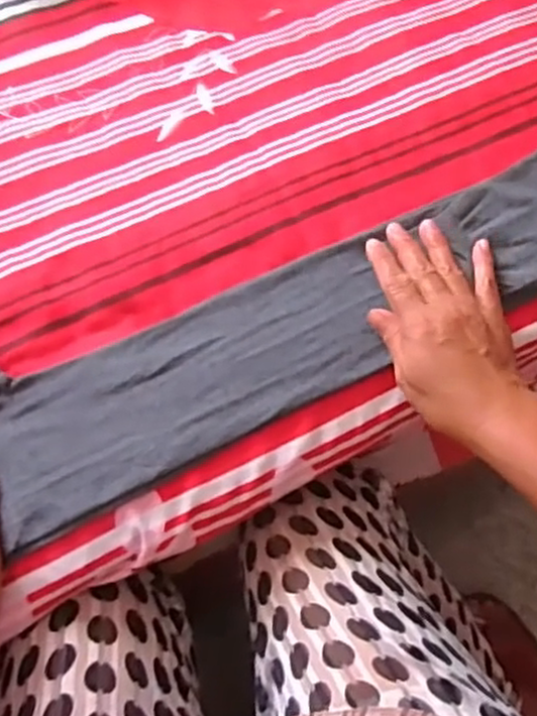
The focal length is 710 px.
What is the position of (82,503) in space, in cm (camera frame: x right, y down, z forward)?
(-12.2, 9.6, 50.5)

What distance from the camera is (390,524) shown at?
0.573m

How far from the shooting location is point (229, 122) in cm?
60.3

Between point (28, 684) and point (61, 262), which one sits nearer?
point (28, 684)

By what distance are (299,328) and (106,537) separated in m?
0.194

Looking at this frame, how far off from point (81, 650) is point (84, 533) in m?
0.074

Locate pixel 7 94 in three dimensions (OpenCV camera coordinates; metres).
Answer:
(-0.223, -0.230, 0.638)

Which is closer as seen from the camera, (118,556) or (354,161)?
(118,556)

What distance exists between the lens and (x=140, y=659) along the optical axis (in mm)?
511

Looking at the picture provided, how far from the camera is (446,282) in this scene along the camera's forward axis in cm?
49.7

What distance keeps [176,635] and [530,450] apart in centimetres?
29.9

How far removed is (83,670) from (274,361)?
23.5cm

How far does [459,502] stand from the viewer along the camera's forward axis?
2.929ft

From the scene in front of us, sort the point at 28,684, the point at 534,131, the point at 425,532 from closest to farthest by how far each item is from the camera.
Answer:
the point at 28,684
the point at 534,131
the point at 425,532

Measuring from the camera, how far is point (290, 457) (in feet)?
1.672

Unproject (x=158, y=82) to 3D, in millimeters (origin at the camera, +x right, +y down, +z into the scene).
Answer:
(-95, -245, 635)

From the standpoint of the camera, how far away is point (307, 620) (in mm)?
497

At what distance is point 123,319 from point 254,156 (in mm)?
167

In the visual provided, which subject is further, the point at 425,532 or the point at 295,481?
the point at 425,532

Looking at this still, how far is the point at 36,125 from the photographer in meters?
0.624

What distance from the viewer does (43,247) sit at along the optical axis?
0.578 metres

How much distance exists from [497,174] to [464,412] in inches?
8.35

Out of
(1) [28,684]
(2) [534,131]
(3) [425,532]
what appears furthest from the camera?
(3) [425,532]
